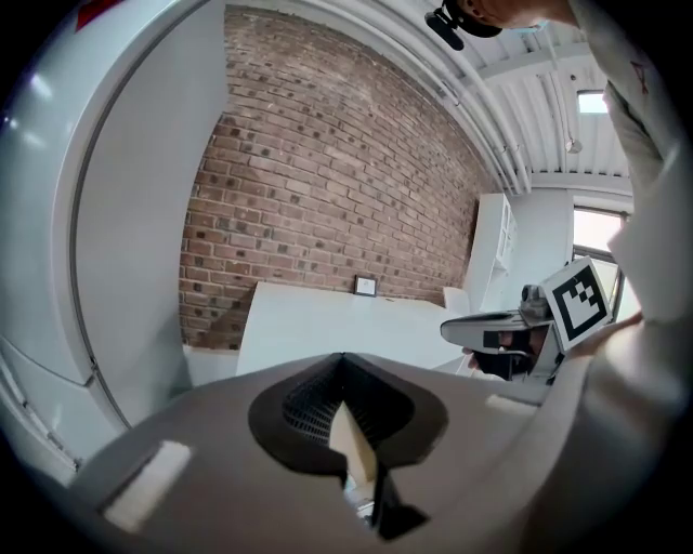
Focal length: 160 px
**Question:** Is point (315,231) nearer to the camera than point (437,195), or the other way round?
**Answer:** point (315,231)

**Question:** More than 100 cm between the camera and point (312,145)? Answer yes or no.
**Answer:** No

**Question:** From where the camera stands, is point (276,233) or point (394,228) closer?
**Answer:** point (276,233)

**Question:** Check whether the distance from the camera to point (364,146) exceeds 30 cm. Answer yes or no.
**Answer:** Yes

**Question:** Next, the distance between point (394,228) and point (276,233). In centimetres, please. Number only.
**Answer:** 71.2

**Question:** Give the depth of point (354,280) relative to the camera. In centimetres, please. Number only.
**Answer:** 95.8

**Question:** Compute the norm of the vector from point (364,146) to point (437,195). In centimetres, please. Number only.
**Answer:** 74.2

